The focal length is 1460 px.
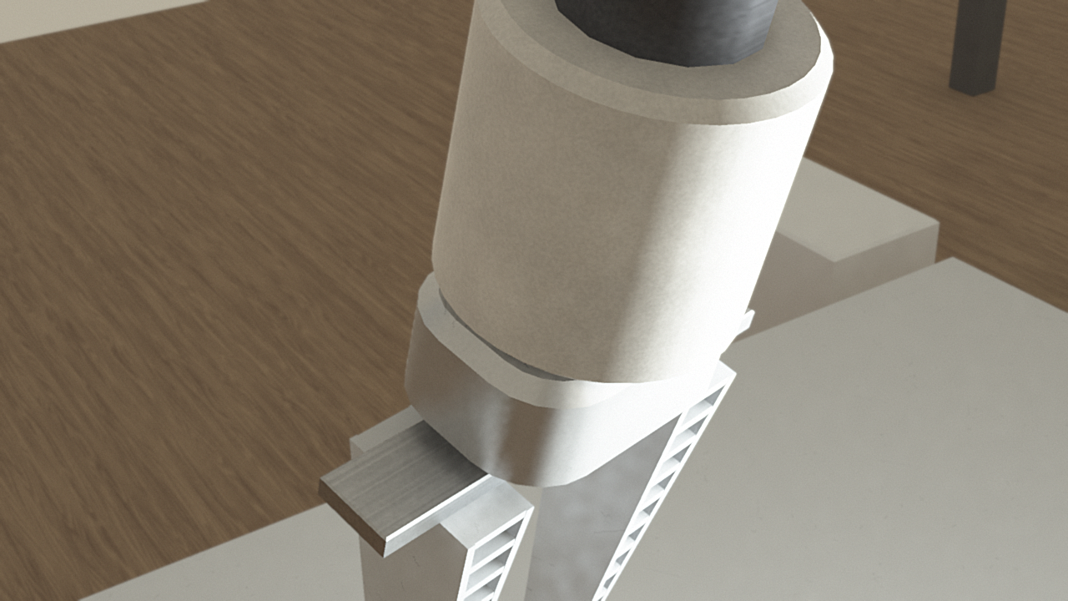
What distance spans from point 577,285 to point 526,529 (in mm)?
764

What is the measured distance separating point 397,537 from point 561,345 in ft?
0.166

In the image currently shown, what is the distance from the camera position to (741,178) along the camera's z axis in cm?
25.0

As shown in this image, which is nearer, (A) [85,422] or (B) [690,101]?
(B) [690,101]

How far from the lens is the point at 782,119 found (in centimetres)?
24.6

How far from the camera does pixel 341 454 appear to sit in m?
2.270

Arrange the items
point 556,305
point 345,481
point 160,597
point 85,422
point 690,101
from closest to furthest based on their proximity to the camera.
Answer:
point 690,101 < point 556,305 < point 345,481 < point 160,597 < point 85,422

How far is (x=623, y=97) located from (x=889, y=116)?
3.289 m

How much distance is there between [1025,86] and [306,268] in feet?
6.053

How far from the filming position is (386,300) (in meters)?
2.693

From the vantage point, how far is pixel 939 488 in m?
1.036

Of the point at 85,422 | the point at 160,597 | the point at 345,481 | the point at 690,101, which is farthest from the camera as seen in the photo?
the point at 85,422

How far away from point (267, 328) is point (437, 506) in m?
2.372

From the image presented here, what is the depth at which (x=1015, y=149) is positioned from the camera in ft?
10.548

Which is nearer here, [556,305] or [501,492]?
[556,305]

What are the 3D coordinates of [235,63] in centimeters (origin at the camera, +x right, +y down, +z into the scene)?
(-78.3, -62.1, 382.5)

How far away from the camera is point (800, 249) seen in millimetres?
1639

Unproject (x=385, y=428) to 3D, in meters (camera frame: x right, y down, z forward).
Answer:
(-0.032, 0.027, 0.311)

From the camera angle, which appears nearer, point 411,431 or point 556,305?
point 556,305

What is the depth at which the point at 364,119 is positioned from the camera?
346.5 centimetres

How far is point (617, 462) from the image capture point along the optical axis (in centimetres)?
35.8

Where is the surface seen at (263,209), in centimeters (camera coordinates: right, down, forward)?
(-56.6, -18.9, 304.6)

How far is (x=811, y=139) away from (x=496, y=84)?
122.99 inches
